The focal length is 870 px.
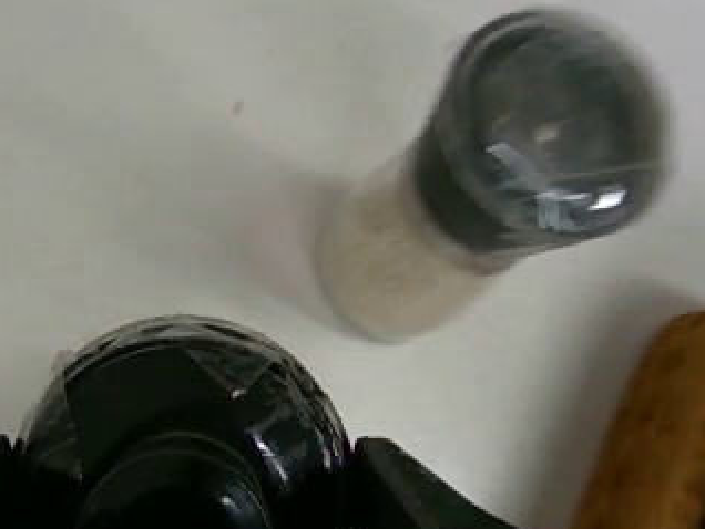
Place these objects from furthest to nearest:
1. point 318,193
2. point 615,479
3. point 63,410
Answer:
point 318,193 > point 615,479 > point 63,410

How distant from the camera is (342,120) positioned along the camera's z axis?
36.7cm

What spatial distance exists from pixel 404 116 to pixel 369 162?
27mm

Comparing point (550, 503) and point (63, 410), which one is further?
point (550, 503)

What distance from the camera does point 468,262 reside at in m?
0.265

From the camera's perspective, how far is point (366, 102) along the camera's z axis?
0.373 metres

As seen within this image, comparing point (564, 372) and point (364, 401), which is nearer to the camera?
point (364, 401)

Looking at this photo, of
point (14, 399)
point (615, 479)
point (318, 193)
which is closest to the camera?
point (14, 399)

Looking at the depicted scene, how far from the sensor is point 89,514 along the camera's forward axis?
116 mm

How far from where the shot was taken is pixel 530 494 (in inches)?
13.54

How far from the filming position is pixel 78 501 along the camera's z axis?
0.401ft

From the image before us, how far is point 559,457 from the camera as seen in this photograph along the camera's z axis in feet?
1.155

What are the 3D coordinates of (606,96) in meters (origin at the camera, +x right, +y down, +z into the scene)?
(0.064, -0.042, 0.240)

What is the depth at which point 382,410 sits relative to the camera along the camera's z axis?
0.336 meters

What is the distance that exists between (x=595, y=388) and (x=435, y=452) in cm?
7.4

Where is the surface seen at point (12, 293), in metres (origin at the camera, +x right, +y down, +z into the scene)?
(-0.126, 0.010, 0.307)

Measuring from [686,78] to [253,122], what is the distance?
0.199 m

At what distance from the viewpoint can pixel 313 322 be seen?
0.338 metres

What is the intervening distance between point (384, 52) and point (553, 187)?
0.173 meters

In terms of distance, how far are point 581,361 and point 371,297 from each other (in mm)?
104

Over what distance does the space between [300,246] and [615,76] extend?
141 mm

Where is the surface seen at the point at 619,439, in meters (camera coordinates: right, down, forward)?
(0.101, 0.068, 0.346)

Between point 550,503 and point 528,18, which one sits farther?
point 550,503
